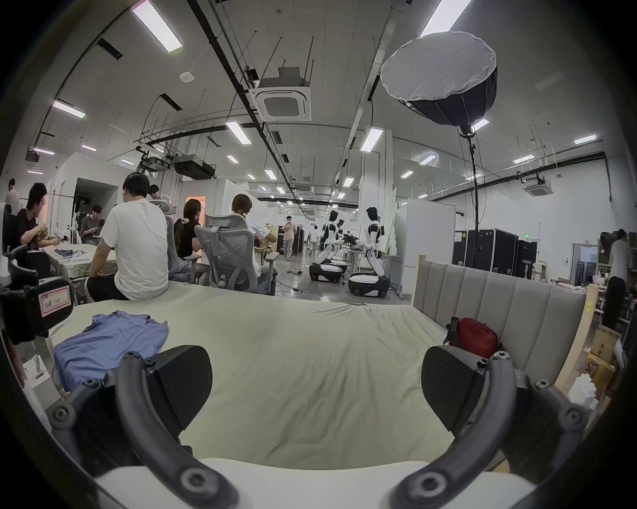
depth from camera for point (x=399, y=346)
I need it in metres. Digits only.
0.703
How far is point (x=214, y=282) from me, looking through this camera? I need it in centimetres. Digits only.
141.5
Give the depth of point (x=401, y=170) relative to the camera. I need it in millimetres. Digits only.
6808
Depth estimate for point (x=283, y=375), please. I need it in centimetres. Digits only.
49.8
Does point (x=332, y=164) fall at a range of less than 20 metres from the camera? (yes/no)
Yes
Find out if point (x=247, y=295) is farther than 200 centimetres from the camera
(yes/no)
No
